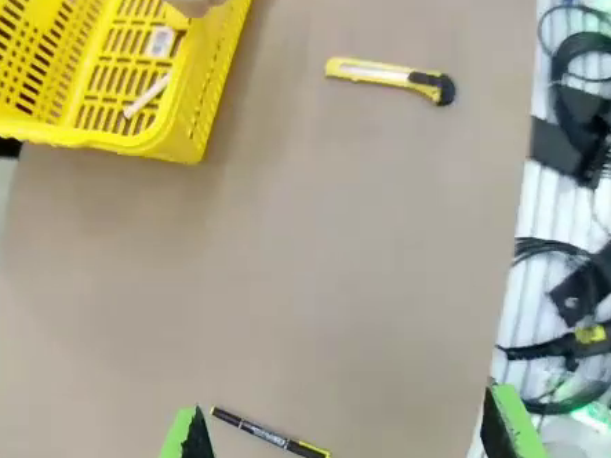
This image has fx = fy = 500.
What depth would a depth sensor at the camera report for the basket at pixel <83, 64>, in centimetres?
55.3 cm
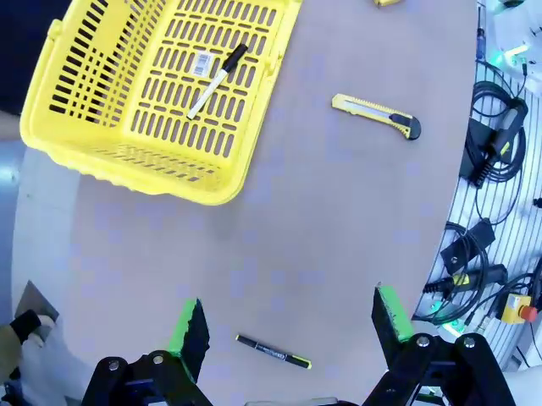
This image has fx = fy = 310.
What depth would a depth sensor at the camera report for the black cap at pixel <235, 57>, in centimetres?
40.2 cm
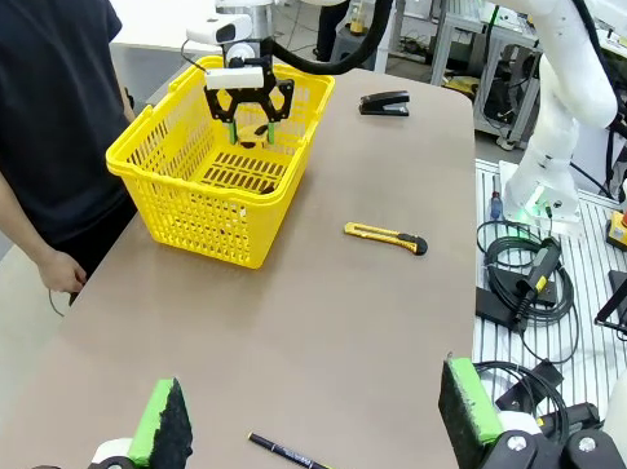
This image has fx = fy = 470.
What depth would a depth sensor at the camera report for the utility knife at pixel <385, 237>, in centimetres?
78.9 cm
